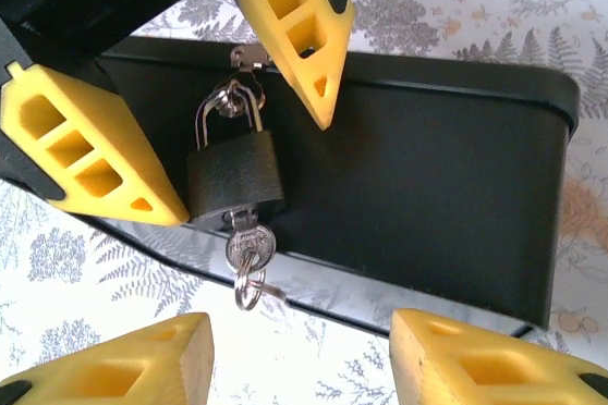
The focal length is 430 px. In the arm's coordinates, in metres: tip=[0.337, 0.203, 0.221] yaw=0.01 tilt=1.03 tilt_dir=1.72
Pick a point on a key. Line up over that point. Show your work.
Key: pixel (247, 247)
Going straight down, the gripper lands at: (376, 401)
Error right in the picture: about -0.023 m
Error up in the picture: about 0.032 m
Picture right, in the arm's axes = (cos(yaw), sin(yaw)) = (cos(0.01), sin(0.01)) = (1.000, 0.010)
Picture up, in the arm's axes = (-sin(yaw), cos(yaw)) = (-0.010, 1.000)
Move = error right * picture right + error up * picture up = -0.023 * (1.000, 0.010) + 0.032 * (-0.010, 1.000) = (-0.023, 0.032) m
Target = tip + move = (0.337, 0.203) + (-0.023, 0.032) = (0.314, 0.235) m
Distance to move = sqrt((-0.023)^2 + 0.032^2) = 0.039 m
Lined up already (within 0.02 m)? 0.039 >= 0.02, so no
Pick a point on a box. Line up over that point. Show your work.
Box: pixel (435, 191)
Going straight down, the gripper lands at: (376, 401)
Error right in the picture: about 0.037 m
Error up in the picture: about 0.046 m
Picture right, in the arm's axes = (cos(yaw), sin(yaw)) = (cos(0.01), sin(0.01)) = (1.000, 0.010)
Picture up, in the arm's axes = (-sin(yaw), cos(yaw)) = (-0.010, 1.000)
Move = error right * picture right + error up * picture up = 0.037 * (1.000, 0.010) + 0.046 * (-0.010, 1.000) = (0.037, 0.046) m
Target = tip + move = (0.337, 0.203) + (0.037, 0.046) = (0.374, 0.249) m
Distance to move = sqrt(0.037^2 + 0.046^2) = 0.059 m
Lined up already (within 0.02 m)? 0.059 >= 0.02, so no
